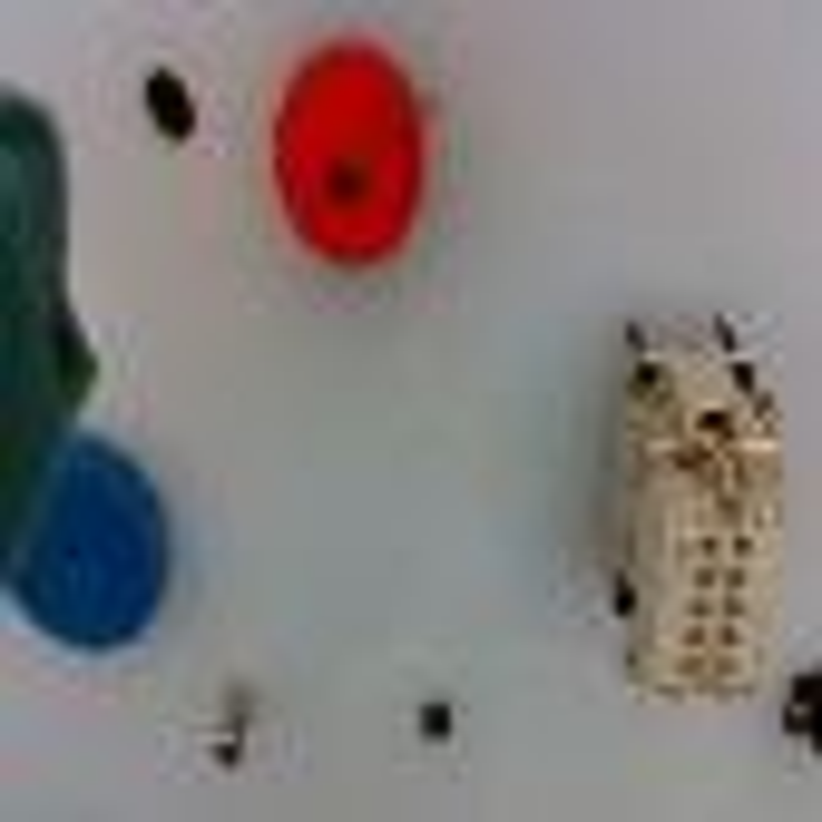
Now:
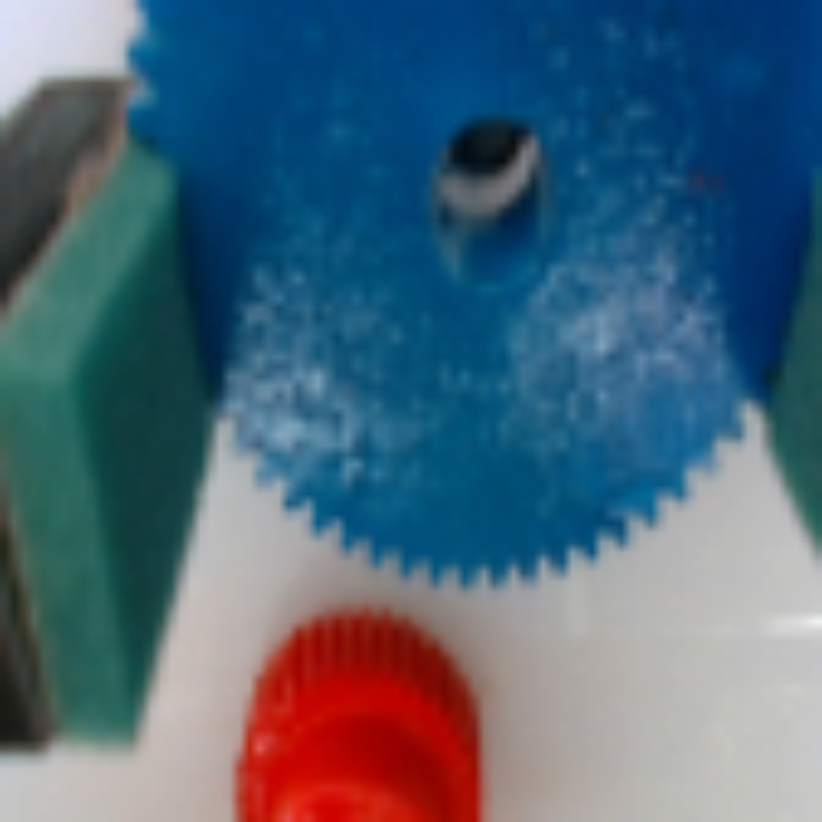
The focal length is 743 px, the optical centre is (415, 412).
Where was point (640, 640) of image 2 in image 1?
out of view
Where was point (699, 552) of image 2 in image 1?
out of view
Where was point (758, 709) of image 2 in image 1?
out of view
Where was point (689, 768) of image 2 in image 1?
out of view
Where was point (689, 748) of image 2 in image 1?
out of view
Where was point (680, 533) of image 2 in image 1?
out of view
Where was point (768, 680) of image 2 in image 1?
out of view
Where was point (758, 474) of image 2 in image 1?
out of view
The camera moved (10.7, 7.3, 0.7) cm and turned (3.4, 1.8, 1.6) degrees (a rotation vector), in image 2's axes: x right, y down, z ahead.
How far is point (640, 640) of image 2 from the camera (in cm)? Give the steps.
Same point in image 1: out of view, so can't triangulate
Depth: about 28.6 cm
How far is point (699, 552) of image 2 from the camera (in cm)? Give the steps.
Same point in image 1: out of view, so can't triangulate
Depth: about 27.5 cm
